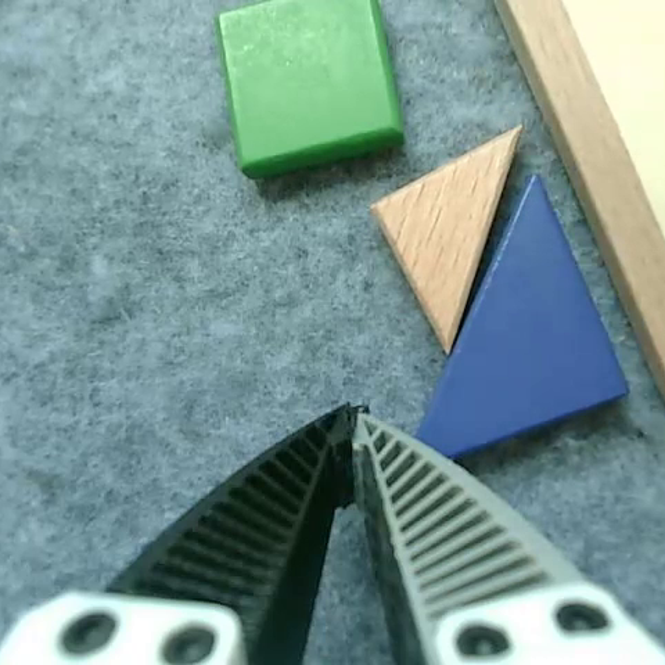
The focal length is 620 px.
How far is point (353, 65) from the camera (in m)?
0.13
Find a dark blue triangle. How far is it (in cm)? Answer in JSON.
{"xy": [528, 340], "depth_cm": 12.0}
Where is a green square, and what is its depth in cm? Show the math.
Location: (309, 82)
Endpoints: (227, 95), (392, 67)
Size in pixels = √((392 − 227)² + (95 − 67)²) = 167 px
True size ≈ 3.5 cm
Distance = focal length × true size ÷ size in pixels = 620 × 3.5 ÷ 167 = 13.0 cm
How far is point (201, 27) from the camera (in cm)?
14.2
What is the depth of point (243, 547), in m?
0.09
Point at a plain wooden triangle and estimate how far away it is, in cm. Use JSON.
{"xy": [452, 229], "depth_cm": 12.4}
